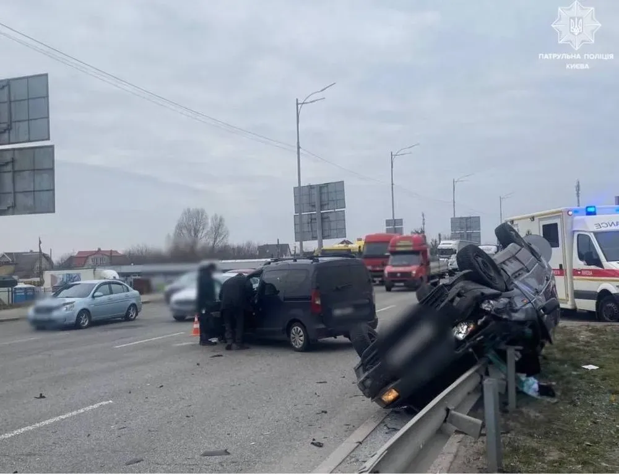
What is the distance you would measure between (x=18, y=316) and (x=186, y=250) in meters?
6.57

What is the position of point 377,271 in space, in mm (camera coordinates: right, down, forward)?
(2122, 1056, 19250)

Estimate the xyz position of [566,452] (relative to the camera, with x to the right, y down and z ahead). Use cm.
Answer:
(224, 188, 541)

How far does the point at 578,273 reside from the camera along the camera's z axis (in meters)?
15.0

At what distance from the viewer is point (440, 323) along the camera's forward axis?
671 cm

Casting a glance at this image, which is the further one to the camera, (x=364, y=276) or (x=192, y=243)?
(x=364, y=276)

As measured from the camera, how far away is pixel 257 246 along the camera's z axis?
25.5 feet

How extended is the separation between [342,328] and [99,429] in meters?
6.13

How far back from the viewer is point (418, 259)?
1795 cm

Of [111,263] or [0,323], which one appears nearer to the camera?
[111,263]

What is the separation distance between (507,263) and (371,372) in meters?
3.02

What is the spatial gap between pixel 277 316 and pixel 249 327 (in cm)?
76

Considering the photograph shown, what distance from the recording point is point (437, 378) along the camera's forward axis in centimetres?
671

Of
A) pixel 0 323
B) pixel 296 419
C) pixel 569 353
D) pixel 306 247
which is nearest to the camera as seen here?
pixel 296 419

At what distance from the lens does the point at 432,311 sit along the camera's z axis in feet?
22.5

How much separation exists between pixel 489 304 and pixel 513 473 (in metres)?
2.22

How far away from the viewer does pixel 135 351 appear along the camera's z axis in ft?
43.9

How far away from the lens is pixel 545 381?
830 cm

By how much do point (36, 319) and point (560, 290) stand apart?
40.4ft

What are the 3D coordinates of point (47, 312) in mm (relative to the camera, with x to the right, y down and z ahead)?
(-3990, 1152, 9469)

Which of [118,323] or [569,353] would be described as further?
[118,323]

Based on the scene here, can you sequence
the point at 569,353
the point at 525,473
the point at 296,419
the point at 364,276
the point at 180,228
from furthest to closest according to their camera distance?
the point at 364,276, the point at 569,353, the point at 296,419, the point at 180,228, the point at 525,473

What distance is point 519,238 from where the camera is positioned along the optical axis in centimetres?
1006
